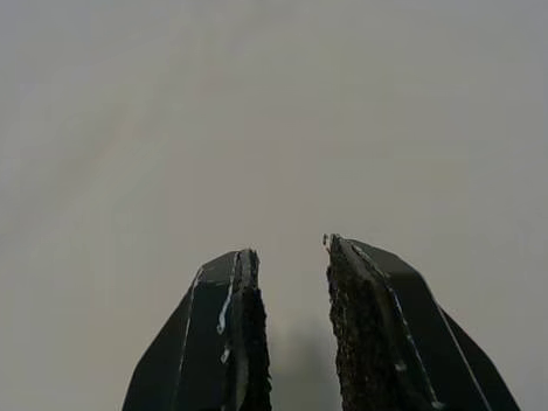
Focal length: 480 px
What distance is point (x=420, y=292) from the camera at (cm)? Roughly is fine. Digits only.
7

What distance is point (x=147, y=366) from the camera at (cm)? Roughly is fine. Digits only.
7

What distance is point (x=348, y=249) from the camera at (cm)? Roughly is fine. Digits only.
10

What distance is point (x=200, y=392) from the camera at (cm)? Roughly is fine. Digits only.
6

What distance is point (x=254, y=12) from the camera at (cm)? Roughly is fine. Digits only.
38

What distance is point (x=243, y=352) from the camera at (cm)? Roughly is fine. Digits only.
7

